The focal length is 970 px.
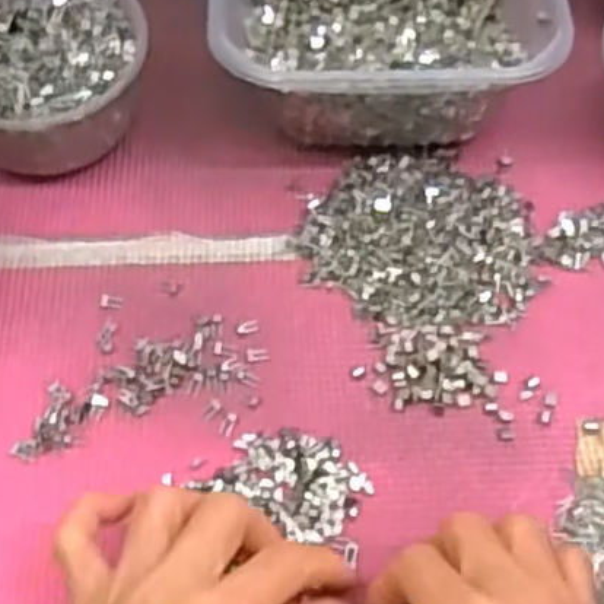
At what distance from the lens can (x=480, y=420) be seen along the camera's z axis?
16.87 inches

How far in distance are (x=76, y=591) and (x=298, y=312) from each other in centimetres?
17.2

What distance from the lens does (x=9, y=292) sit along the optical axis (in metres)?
0.468

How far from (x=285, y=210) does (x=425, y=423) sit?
0.454 feet

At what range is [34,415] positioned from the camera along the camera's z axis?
0.433m

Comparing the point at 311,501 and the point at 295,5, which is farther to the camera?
the point at 295,5

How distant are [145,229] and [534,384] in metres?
0.208

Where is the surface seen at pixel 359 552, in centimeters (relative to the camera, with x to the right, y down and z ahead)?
(2.4, 10.3, 39.5)

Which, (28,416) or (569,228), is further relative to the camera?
(569,228)

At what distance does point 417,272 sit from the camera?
0.465 metres

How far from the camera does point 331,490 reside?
16.10 inches

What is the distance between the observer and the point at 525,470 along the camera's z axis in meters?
0.417

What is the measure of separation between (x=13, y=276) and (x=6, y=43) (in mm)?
123

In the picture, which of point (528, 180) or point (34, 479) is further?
point (528, 180)

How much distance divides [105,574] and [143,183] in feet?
0.755

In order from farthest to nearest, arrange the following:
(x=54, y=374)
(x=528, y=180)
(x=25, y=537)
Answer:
(x=528, y=180) → (x=54, y=374) → (x=25, y=537)

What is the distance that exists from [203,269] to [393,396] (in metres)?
0.115

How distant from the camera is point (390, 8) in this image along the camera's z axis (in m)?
0.547

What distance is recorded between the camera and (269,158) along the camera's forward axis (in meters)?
0.519

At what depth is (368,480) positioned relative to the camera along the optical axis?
0.411m

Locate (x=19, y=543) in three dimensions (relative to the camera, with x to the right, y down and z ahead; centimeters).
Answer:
(-11.6, 9.9, 40.0)

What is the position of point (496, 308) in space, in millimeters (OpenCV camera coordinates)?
(93, 3, 458)

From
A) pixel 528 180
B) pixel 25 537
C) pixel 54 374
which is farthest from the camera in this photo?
pixel 528 180
